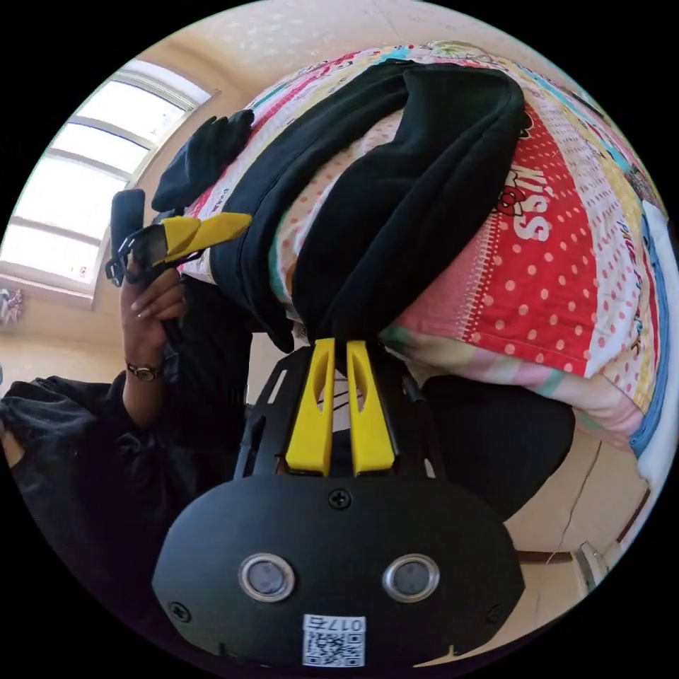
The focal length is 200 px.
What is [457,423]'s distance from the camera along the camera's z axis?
0.16 metres

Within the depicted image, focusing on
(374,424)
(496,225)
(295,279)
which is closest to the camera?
(374,424)

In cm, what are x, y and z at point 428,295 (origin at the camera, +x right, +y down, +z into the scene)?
(7.2, -3.9, 14.6)

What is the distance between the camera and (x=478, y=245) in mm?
117

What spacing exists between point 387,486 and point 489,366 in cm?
14.7

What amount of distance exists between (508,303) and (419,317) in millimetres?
73

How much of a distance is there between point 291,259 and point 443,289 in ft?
0.53

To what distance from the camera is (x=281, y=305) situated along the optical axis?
27.8cm

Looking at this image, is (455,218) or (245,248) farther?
(245,248)

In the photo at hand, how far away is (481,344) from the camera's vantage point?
0.13 m

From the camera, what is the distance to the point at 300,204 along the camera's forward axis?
19.8cm

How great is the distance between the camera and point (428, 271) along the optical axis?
131 millimetres

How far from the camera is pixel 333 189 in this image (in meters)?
0.14

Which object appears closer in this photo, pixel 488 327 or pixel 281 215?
pixel 488 327

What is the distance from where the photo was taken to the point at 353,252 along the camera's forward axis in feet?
0.51

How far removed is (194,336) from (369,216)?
411 mm

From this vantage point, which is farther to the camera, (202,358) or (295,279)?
(202,358)

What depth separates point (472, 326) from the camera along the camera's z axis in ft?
0.44

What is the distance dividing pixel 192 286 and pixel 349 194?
44.8 centimetres

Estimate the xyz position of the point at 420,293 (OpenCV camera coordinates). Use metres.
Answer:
(0.064, -0.040, 0.145)

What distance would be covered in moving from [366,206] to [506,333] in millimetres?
148

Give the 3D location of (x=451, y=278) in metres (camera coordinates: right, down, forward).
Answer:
(0.086, -0.051, 0.133)

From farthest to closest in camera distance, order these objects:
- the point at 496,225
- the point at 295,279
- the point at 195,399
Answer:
the point at 195,399, the point at 295,279, the point at 496,225
